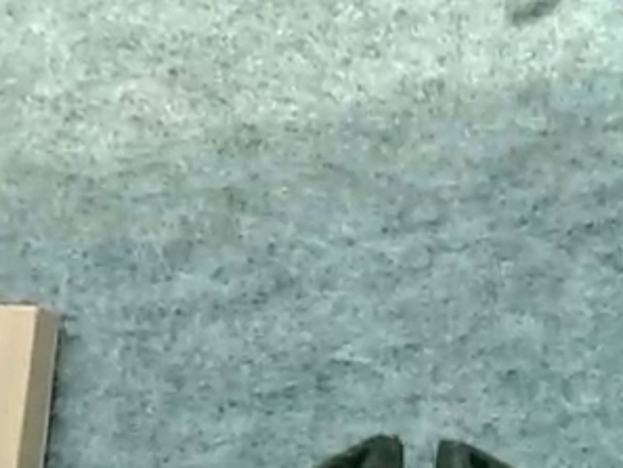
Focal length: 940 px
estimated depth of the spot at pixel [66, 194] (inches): 8.0
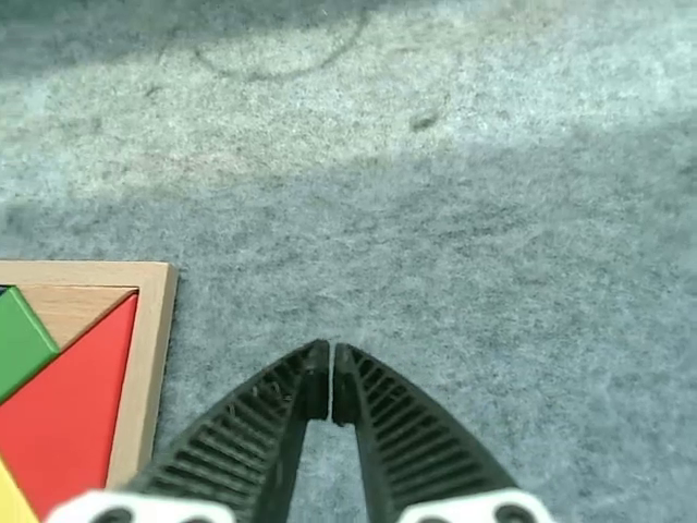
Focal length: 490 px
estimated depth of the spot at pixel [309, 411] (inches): 4.6
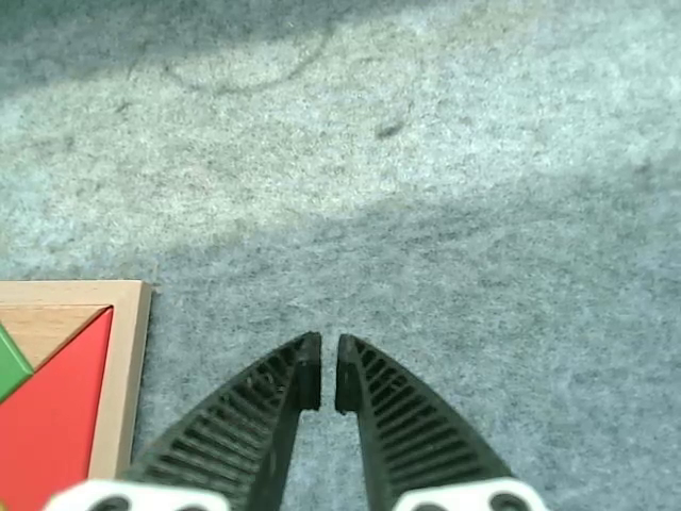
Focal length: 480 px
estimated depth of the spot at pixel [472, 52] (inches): 8.2
